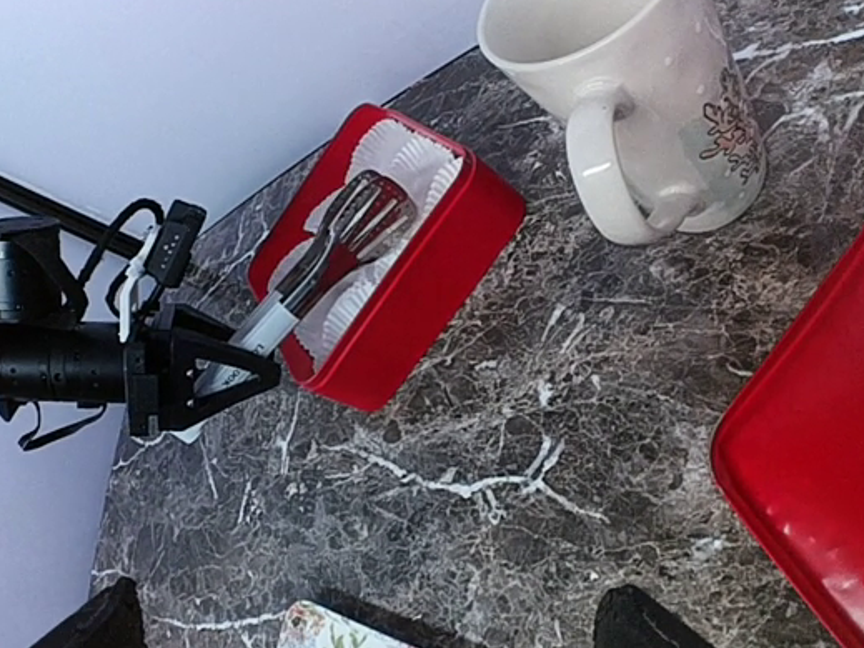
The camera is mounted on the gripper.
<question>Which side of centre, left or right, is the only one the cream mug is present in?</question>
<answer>right</answer>
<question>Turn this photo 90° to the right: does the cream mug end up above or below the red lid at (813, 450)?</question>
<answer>above</answer>
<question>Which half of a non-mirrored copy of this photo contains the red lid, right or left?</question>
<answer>right</answer>
